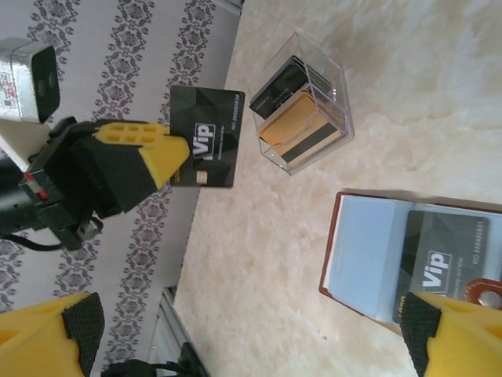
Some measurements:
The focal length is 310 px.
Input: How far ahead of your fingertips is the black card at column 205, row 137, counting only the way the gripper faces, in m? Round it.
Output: About 0.16 meters
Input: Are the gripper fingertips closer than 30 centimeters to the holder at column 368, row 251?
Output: Yes
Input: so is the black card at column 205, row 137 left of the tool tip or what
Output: Yes
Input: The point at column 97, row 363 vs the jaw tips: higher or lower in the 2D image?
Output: Lower
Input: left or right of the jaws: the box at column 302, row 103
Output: Right
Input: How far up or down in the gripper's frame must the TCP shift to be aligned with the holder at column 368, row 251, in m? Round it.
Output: 0.09 meters down
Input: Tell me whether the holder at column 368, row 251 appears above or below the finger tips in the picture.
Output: Above
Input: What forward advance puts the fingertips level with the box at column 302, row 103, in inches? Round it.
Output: About 10 inches
